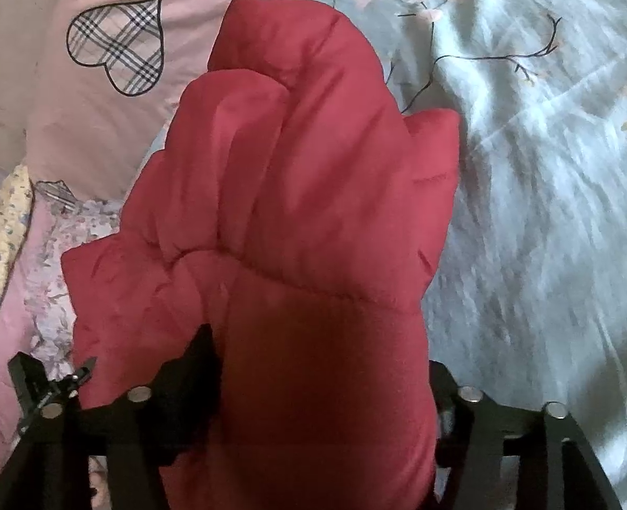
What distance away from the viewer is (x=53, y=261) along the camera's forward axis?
660 mm

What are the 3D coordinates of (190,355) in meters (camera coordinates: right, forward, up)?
(-0.038, 0.092, -0.032)

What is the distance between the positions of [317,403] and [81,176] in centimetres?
85.2

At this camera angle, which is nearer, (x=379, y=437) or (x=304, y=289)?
(x=379, y=437)

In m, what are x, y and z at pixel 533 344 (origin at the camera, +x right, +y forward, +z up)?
(0.082, 0.097, -0.034)

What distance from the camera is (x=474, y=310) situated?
121 mm

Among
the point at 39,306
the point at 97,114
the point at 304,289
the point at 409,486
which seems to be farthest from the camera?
the point at 39,306

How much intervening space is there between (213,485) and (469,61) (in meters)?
0.24

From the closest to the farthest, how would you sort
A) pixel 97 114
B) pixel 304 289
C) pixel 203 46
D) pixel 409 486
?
pixel 409 486, pixel 304 289, pixel 203 46, pixel 97 114

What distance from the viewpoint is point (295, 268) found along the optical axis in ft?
0.29

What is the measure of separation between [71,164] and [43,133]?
0.11 m

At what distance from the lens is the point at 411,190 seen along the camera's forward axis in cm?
9.5

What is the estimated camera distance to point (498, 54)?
0.14 metres

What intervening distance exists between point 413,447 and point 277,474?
0.113ft

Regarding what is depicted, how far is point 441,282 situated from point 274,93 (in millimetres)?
107

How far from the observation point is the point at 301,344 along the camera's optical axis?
0.08 m

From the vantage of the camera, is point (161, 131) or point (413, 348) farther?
point (161, 131)

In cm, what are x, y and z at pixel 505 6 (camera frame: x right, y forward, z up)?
(13.1, 13.7, 16.3)

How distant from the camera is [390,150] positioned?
98 millimetres

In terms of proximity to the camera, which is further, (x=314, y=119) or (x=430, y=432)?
(x=314, y=119)

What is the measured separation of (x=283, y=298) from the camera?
8.9 cm

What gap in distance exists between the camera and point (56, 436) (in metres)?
0.05

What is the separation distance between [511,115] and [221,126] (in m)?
0.14
